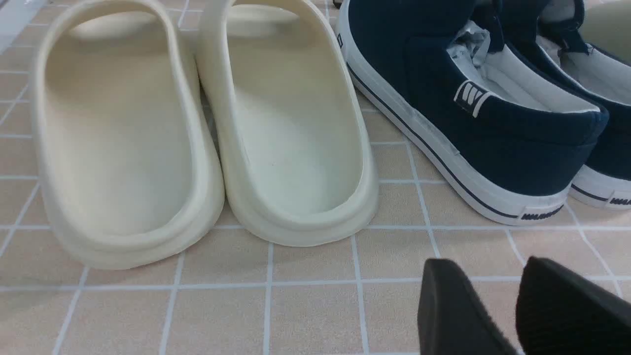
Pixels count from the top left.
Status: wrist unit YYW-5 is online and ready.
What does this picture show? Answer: A pair of cream slippers and a pair of dark navy shoes with white soles sit on a beige tiled floor, with dark gripper tips at the lower right.
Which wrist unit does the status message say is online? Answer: The wrist unit that is online is YYW-5.
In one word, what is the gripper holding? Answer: Nothing
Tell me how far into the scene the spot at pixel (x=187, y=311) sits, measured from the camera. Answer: It's about 29.4 centimeters away.
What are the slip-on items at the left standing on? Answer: A tiled floor
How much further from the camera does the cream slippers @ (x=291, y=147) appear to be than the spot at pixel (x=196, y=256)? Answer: 6.4 centimeters.
